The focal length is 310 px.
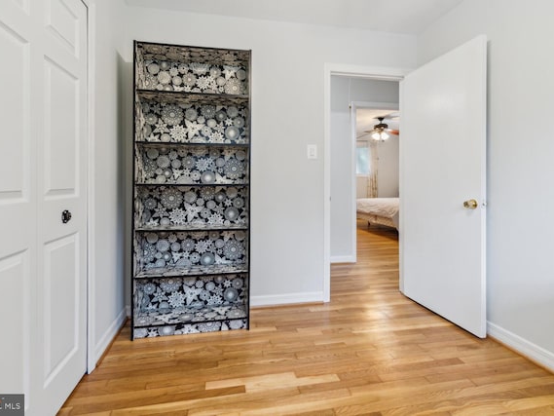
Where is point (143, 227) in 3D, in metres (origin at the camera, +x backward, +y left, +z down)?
(-2.16, 0.95, 0.14)

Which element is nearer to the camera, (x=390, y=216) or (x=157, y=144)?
(x=157, y=144)

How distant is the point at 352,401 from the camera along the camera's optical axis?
1473 millimetres

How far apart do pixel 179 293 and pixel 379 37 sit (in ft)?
9.18

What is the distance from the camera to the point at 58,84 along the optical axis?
131 cm

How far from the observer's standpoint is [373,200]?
701 centimetres

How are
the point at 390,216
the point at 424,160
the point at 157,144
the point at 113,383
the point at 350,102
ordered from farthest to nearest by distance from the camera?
the point at 390,216
the point at 350,102
the point at 424,160
the point at 157,144
the point at 113,383

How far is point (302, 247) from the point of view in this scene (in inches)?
106

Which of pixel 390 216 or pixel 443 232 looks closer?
pixel 443 232

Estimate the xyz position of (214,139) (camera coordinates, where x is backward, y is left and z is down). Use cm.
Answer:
(-240, 49, -53)

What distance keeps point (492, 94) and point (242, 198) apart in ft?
6.19

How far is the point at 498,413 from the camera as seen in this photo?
1420mm

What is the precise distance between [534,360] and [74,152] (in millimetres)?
2764

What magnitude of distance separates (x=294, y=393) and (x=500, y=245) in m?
1.64

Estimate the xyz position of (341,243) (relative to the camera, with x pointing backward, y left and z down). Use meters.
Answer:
(-4.17, -0.86, 0.47)

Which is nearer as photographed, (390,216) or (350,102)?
(350,102)

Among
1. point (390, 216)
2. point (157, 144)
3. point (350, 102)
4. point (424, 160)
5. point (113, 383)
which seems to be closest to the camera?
point (113, 383)

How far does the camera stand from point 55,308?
130 centimetres

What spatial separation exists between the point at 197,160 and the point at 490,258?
2208 millimetres

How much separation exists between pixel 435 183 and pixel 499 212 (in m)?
0.50

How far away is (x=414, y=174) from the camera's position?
2.71m

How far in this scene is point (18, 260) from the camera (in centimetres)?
106

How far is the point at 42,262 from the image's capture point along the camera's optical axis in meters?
1.20
